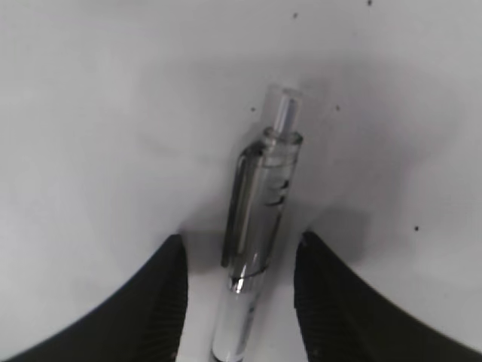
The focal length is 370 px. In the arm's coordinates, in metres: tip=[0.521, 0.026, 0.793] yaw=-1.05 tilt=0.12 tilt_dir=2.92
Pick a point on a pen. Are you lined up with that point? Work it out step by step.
Pen: pixel (260, 226)
Going straight down, the gripper lands at: (239, 244)
Gap right in the image: about 0.007 m
Gap up in the image: about 0.016 m
Image right, in the arm's axes = (cos(yaw), sin(yaw)) = (cos(-1.05), sin(-1.05)) = (0.498, -0.867)
Image up, in the arm's axes = (-sin(yaw), cos(yaw)) = (0.867, 0.498)
Move = gap right * image right + gap up * image up = 0.007 * (0.498, -0.867) + 0.016 * (0.867, 0.498) = (0.017, 0.002) m
New position = tip + move = (0.521, 0.026) + (0.017, 0.002) = (0.538, 0.028) m
Distance to move = sqrt(0.017^2 + 0.002^2) = 0.017 m
Lined up (within 0.02 m)? 0.017 < 0.02, so yes
